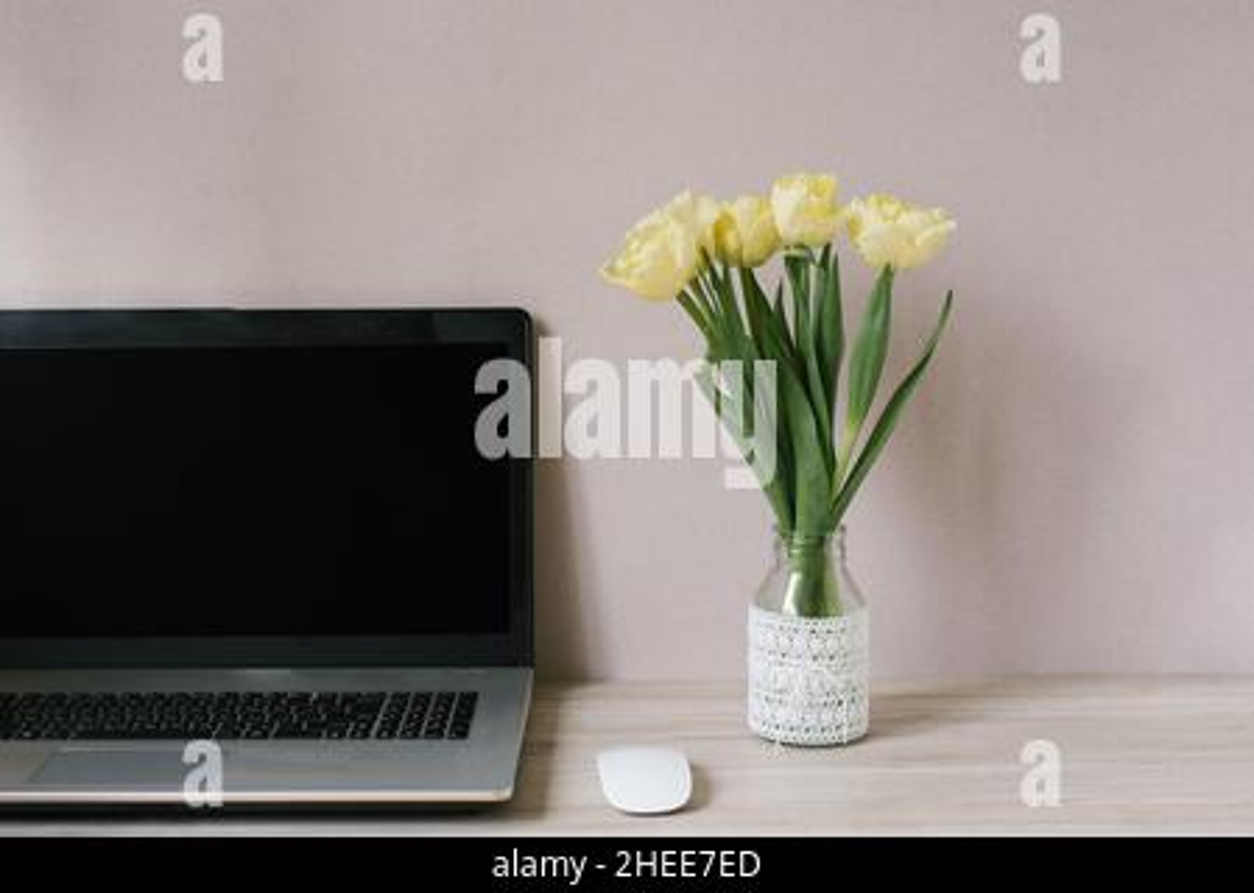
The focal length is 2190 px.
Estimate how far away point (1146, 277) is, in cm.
155.5
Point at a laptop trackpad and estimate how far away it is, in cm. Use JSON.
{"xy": [113, 768], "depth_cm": 133.0}
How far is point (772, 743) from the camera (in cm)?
142.7
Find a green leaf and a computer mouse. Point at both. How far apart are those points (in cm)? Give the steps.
Green leaf: at (889, 417), depth ≈ 145.2 cm
Computer mouse: at (646, 779), depth ≈ 132.8 cm
Difference across the image ≈ 27.5 cm
Depth difference = 145.2 − 132.8 = 12.4 cm
Total distance = √(difference across the image² + depth difference²) = √(27.5² + 12.4²) = 30.2 cm
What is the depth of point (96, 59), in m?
1.53
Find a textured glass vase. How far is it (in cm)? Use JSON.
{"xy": [808, 646], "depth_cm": 142.0}
